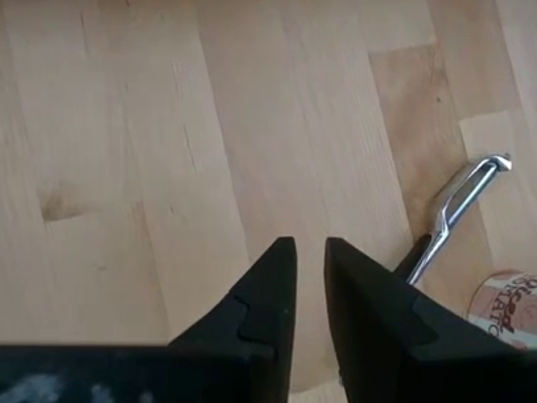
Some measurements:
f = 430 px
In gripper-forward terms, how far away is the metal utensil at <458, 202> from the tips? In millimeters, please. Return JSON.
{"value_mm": 130}
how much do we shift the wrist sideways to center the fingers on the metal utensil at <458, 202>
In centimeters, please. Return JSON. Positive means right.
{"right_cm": 9.6}
